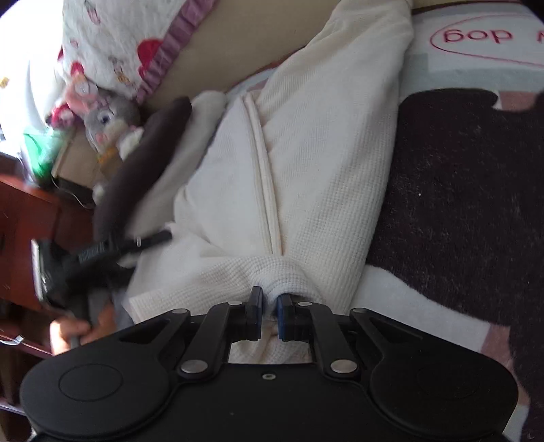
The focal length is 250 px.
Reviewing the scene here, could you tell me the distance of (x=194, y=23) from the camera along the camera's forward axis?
323 mm

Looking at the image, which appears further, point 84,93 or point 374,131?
point 84,93

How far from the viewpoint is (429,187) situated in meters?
0.140

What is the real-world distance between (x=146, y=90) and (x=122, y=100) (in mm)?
150

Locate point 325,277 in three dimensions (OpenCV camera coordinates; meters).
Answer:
(0.036, 0.027, 0.155)

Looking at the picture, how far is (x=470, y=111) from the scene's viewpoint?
0.124 meters

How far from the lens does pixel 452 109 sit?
13.6 cm

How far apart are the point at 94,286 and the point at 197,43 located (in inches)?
18.42

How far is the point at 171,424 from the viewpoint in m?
0.037

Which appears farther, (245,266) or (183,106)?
(183,106)

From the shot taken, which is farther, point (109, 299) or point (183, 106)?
point (183, 106)

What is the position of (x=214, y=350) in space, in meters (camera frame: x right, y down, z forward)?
(-0.015, 0.032, 0.064)

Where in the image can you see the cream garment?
(306,163)

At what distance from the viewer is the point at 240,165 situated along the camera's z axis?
0.278 m

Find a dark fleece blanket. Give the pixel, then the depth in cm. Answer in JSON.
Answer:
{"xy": [469, 203], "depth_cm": 11.6}

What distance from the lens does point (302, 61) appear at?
27.1cm

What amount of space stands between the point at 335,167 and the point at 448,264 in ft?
0.331

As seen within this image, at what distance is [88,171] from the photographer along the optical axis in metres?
0.774

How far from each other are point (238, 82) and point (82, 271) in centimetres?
49.1
